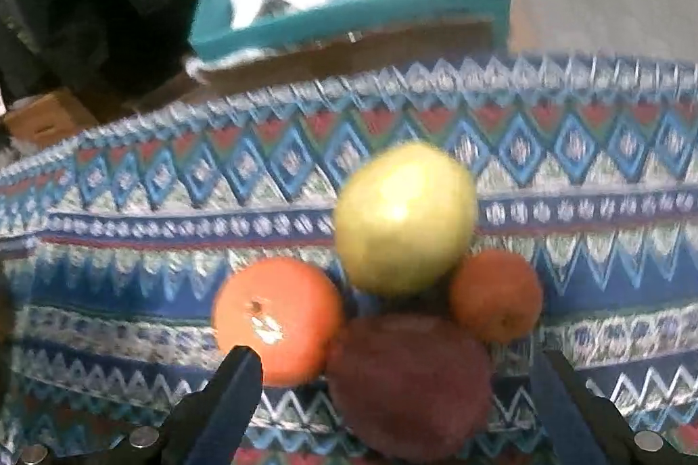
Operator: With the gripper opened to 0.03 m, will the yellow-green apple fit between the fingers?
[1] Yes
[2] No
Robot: [2]
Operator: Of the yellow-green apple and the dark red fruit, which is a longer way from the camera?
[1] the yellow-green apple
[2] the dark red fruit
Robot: [1]
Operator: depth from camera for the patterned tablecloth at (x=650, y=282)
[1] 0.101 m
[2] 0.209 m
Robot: [2]
